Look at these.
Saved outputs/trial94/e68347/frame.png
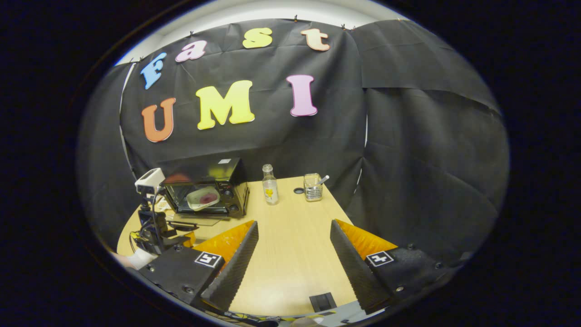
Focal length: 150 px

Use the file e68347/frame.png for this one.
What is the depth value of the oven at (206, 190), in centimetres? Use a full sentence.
The distance between the lens and the oven at (206, 190) is 52.1 centimeters.

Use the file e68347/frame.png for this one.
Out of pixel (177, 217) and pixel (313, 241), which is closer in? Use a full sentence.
Measured from the camera, the closer of pixel (177, 217) and pixel (313, 241) is pixel (313, 241).

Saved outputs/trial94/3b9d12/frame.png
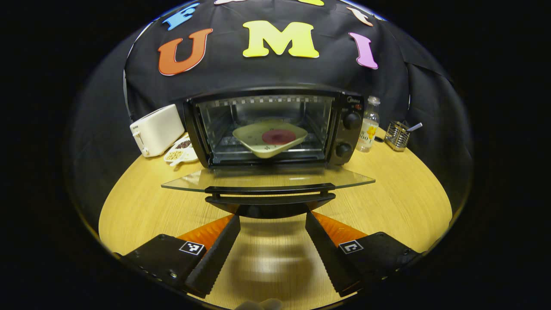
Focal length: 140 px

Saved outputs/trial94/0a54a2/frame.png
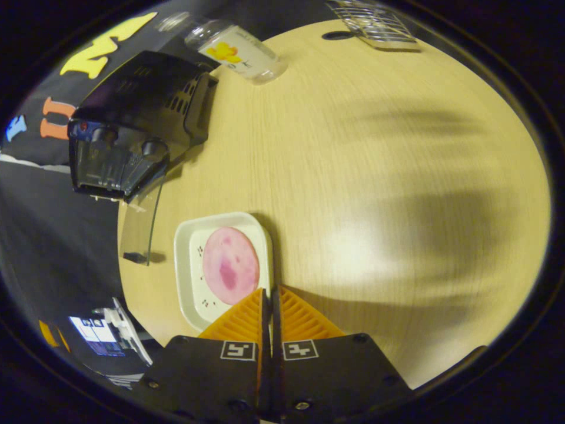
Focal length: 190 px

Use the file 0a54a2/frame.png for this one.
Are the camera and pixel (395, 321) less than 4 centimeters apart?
No.

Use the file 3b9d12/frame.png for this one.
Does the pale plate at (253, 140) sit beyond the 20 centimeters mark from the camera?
Yes.

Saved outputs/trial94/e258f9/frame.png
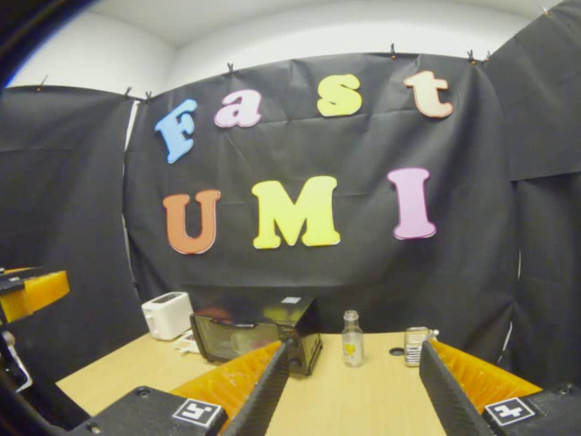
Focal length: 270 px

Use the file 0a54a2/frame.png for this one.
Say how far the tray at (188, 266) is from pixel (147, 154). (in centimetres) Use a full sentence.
The vector from the tray at (188, 266) to pixel (147, 154) has a length of 16.8 centimeters.

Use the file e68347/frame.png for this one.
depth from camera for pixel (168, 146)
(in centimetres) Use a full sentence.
By my estimate, pixel (168, 146) is 65.1 centimeters from the camera.

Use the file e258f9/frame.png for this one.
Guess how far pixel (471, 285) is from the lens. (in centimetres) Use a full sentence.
The z-distance from the camera to pixel (471, 285) is 79.7 centimeters.

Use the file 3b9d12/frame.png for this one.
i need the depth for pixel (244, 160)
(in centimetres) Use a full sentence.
The camera depth at pixel (244, 160) is 27.4 centimeters.

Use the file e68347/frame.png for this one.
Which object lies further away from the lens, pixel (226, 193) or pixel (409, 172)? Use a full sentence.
Given pixel (226, 193) and pixel (409, 172), the farther one from the lens is pixel (409, 172).

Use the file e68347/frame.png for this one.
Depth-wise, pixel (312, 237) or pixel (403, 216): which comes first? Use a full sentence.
Of pixel (312, 237) and pixel (403, 216), the shallower in depth is pixel (312, 237).

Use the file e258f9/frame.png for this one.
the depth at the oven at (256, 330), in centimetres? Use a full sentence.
Along the camera's viewing axis, the oven at (256, 330) is 63.8 centimeters out.

